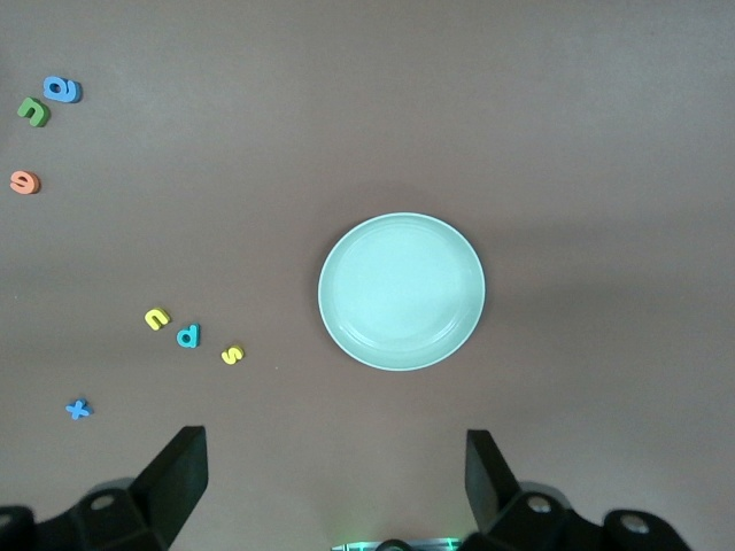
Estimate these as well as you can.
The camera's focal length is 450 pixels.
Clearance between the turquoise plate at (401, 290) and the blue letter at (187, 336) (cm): 16 cm
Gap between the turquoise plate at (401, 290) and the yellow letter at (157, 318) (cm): 19 cm
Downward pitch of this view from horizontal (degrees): 74°
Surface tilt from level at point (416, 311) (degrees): 1°
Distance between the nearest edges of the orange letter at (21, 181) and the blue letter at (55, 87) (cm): 9 cm
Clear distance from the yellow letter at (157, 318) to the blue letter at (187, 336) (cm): 2 cm
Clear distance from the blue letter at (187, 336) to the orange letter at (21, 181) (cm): 23 cm
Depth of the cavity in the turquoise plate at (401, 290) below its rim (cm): 2 cm
